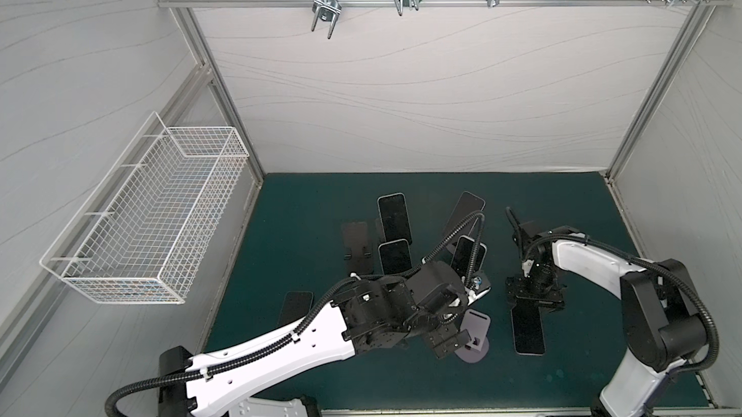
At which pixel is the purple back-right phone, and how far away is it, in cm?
(469, 207), 100.3 cm
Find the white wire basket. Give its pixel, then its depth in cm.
(145, 235), 69.4 cm
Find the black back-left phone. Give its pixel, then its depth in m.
(393, 208), 0.959 m
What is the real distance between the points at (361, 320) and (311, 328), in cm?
6.0
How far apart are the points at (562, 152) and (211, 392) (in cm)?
112.5
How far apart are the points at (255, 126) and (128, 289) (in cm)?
66.3
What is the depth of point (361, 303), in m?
0.477
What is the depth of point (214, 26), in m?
0.895
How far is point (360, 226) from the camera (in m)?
0.959
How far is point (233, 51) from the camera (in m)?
0.936
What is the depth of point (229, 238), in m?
1.096
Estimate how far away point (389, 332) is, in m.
0.464
